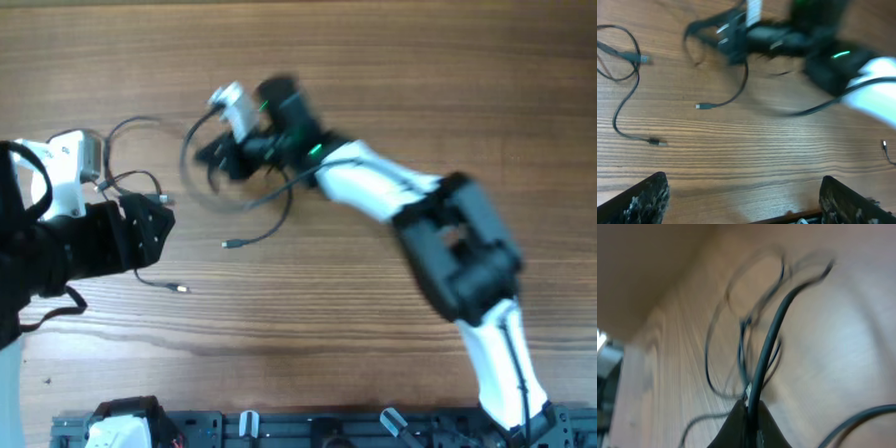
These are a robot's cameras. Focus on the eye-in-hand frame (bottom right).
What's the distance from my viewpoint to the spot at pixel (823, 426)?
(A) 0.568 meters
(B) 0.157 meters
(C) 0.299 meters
B
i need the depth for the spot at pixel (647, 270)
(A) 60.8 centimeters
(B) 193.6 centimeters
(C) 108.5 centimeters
A
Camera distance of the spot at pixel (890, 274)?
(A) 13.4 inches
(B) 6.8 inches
B
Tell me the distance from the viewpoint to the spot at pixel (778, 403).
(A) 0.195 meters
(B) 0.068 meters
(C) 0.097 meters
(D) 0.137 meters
A
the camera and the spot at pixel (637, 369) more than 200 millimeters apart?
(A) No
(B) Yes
B
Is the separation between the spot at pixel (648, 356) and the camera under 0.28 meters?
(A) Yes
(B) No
B
